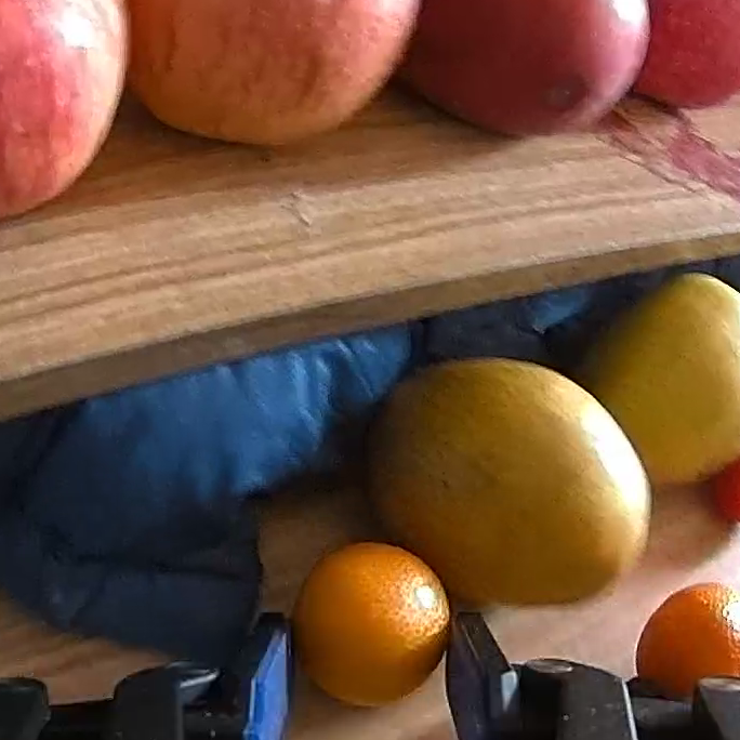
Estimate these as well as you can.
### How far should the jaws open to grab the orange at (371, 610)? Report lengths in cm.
The breadth of the orange at (371, 610) is about 2.8 centimetres.

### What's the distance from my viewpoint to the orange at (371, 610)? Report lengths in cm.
The distance between the lens and the orange at (371, 610) is 14.0 centimetres.

